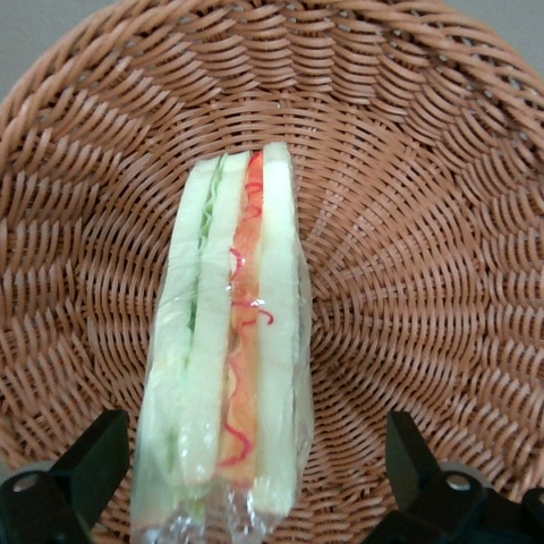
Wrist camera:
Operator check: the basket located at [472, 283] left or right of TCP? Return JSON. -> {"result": "right"}
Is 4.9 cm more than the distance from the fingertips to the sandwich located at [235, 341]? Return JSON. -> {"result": true}
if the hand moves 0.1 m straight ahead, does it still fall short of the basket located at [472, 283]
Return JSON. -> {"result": false}
